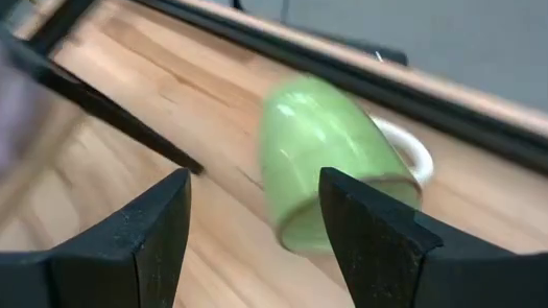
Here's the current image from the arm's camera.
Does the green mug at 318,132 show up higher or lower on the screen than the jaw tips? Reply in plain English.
In the photo, the green mug at 318,132 appears higher than the jaw tips.
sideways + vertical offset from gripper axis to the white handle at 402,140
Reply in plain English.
The sideways and vertical offset from the gripper's axis to the white handle at 402,140 is 11.7 cm right and 4.4 cm down.
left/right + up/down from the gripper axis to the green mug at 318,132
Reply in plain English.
To line the gripper up with the green mug at 318,132 in its own frame, it should move 4.4 cm right and 2.2 cm down.
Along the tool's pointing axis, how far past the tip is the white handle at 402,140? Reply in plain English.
The gripper's remaining advance to be level with the white handle at 402,140 is 13.0 cm.
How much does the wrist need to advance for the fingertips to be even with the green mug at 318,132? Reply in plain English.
Ignoring sideways offset, the green mug at 318,132 is ahead of the fingertips along the tool axis by 9.2 cm.
